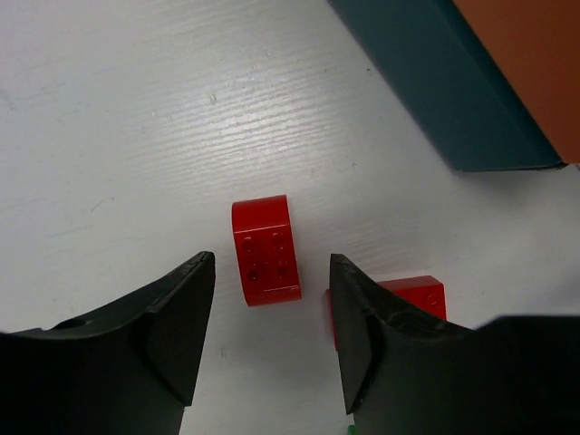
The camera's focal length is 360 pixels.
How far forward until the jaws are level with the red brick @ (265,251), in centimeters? 2.9 cm forward.
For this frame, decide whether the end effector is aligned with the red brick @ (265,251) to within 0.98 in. No
